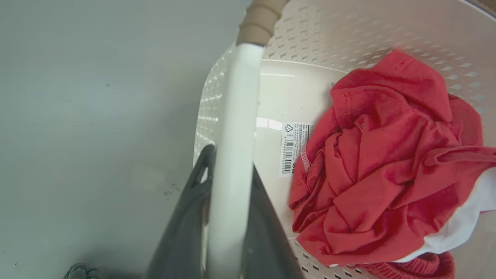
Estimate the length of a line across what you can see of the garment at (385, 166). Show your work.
Physical size: about 13.6 cm
Opposite edges: (333, 99), (437, 231)
Apparent size = sqrt((437 - 333)^2 + (231 - 99)^2) = 168 px
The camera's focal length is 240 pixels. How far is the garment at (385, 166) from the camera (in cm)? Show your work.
Depth = focal length * physical size / apparent size = 240 * 13.6 / 168 = 19.4 cm
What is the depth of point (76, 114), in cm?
34.9
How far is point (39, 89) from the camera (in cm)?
33.0
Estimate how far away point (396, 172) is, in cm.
19.0
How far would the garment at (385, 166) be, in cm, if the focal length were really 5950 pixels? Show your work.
Depth = focal length * physical size / apparent size = 5950 * 13.6 / 168 = 481.7 cm
